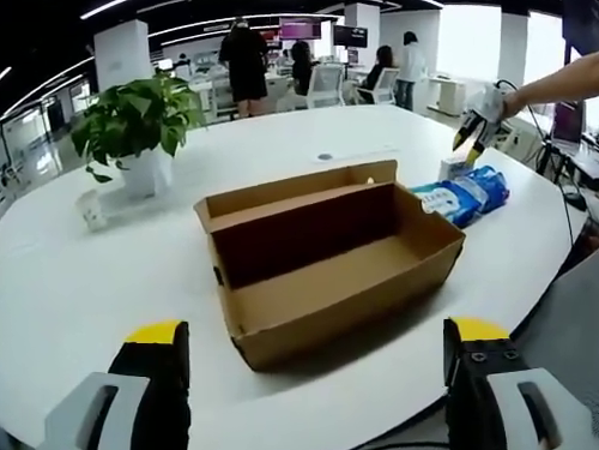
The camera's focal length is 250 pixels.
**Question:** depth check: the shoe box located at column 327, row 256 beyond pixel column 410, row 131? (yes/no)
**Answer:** no

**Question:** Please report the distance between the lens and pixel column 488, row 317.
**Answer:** 263 millimetres

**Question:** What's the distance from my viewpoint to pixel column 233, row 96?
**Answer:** 2591 millimetres

